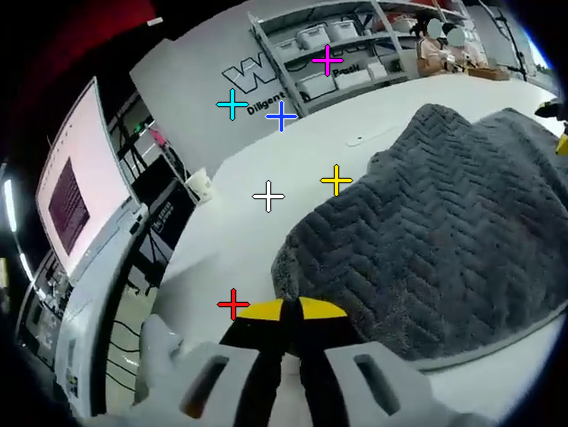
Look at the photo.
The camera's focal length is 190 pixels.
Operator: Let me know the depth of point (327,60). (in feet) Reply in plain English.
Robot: Relative to the camera, point (327,60) sits at a depth of 6.4 ft.
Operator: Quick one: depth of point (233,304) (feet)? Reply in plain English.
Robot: Along the camera's viewing axis, point (233,304) is 0.6 ft out.
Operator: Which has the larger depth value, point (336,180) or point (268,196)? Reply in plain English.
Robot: Out of point (336,180) and point (268,196), the one further from the camera is point (268,196).
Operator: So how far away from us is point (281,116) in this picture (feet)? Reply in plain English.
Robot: The distance between the lens and point (281,116) is 7.7 ft.
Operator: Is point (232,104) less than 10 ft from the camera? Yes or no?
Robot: yes
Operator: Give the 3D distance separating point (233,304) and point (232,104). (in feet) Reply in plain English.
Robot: A straight line from point (233,304) to point (232,104) would be 8.5 ft long.
